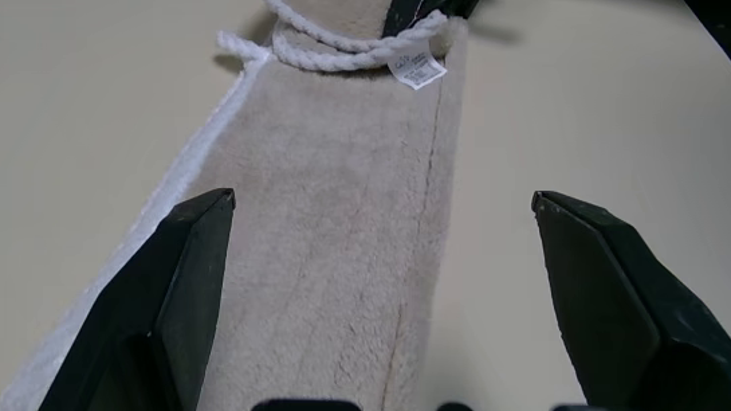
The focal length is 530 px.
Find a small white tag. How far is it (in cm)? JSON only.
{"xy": [417, 67], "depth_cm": 29.8}
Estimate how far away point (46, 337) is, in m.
0.190
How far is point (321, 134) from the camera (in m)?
0.262
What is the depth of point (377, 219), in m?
0.218
